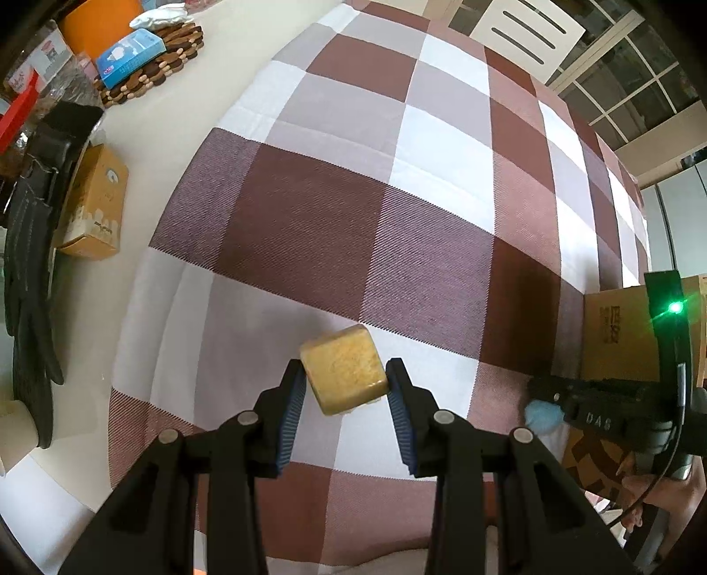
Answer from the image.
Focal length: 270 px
**Which is the closer of the two, pixel x=480, y=406 or the yellow sponge-like cube near x=345, y=374?**
The yellow sponge-like cube near x=345, y=374

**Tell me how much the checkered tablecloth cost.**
Can't tell from the photo.

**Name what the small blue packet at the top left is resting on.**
A brown woven mat.

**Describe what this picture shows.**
A black two-fingered gripper holds a yellowish cube over a table with a brown and white checkered cloth, with boxes and other items around the edges.

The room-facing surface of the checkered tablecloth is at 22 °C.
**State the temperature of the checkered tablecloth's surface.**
22 °C.

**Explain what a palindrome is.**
A palindrome is a word or phrase that reads the same forwards and backwards.

